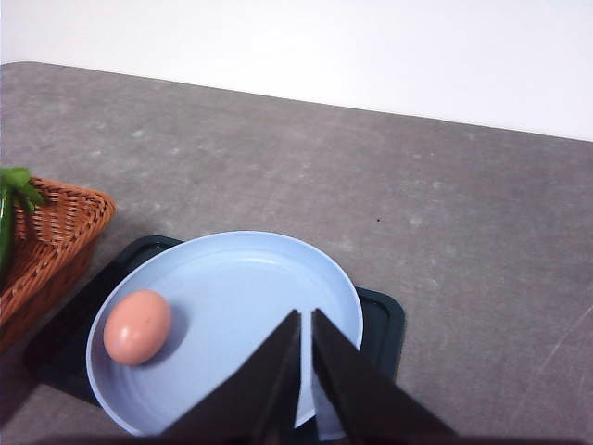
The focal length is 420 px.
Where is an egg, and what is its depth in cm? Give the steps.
Position in the image: (137, 326)
Opposite edges: (112, 310), (162, 346)
Apparent size = √((162 − 112)² + (346 − 310)²) = 62 px
Real size ≈ 4.3 cm
Depth = focal length × real size / apparent size = 420 × 4.3 / 62 = 29.1 cm
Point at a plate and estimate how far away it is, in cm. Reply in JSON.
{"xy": [241, 297], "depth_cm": 35.9}
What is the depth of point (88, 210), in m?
0.38
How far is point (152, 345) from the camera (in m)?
0.29
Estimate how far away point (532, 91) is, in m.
0.60
